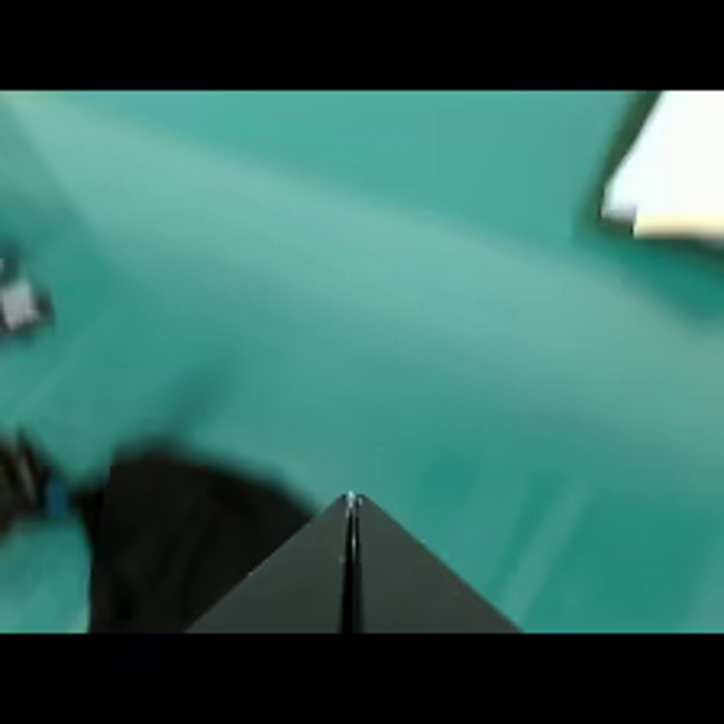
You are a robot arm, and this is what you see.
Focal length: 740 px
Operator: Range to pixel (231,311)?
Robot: around 664 mm
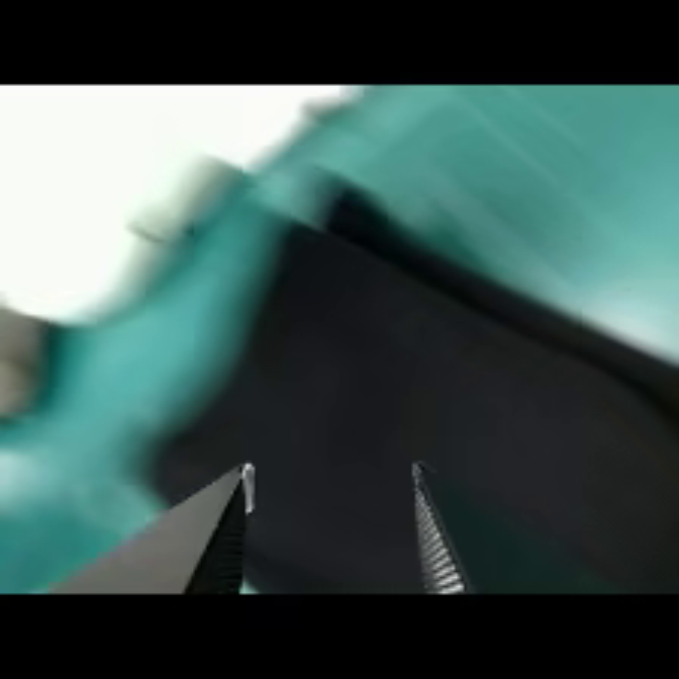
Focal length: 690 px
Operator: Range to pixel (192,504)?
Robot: around 140 mm
